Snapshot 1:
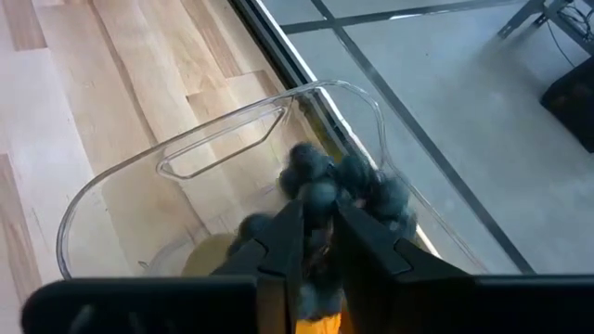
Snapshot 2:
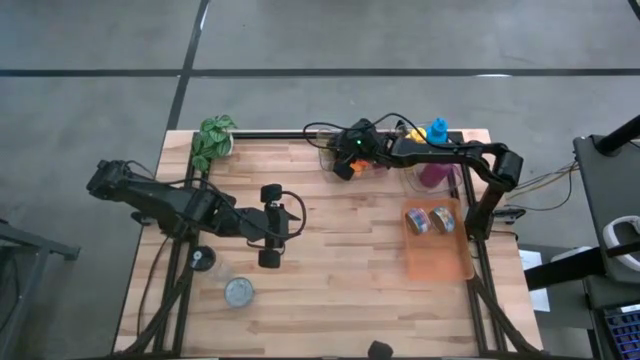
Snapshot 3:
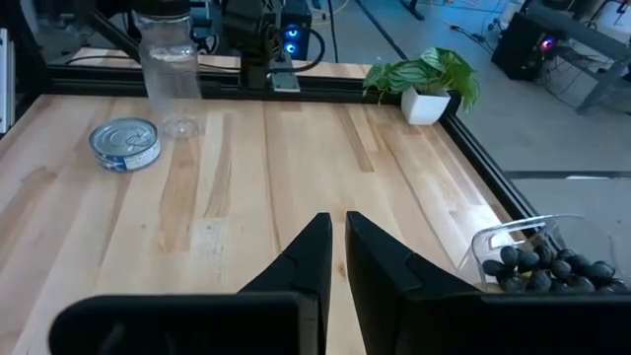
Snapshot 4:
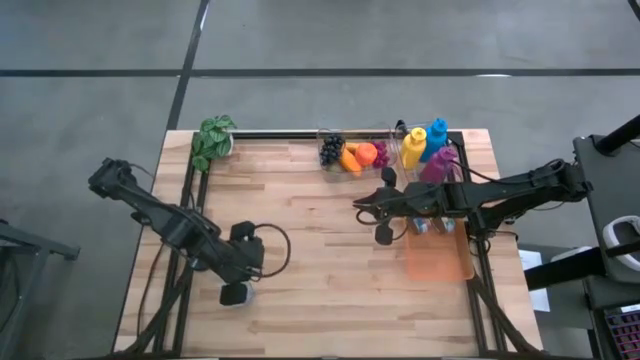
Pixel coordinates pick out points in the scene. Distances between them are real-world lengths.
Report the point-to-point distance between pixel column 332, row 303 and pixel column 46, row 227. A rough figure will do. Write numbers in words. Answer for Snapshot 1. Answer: One hundred ninety-five millimetres
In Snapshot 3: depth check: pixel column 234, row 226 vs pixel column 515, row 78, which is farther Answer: Pixel column 515, row 78
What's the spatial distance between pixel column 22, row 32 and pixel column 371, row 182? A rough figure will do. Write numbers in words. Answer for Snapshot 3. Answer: Five hundred sixty-eight millimetres
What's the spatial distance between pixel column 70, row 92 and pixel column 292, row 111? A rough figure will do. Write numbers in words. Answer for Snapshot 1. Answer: One hundred ninety millimetres
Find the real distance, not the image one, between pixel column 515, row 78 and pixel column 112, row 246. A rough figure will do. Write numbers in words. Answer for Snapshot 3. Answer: Three thousand six hundred twenty-four millimetres
